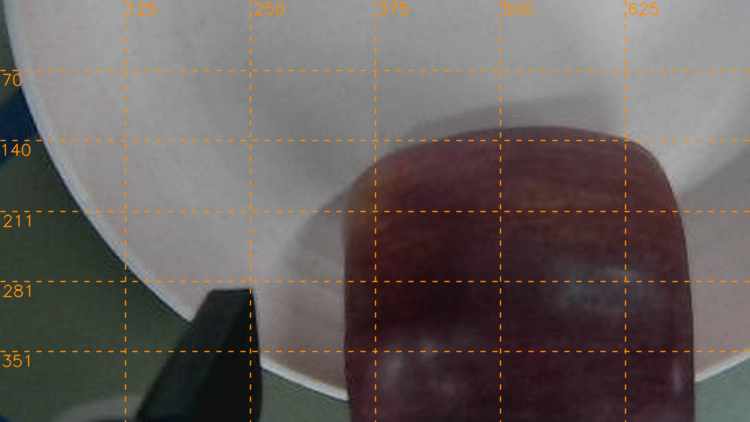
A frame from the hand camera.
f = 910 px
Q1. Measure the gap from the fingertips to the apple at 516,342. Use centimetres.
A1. 0.9

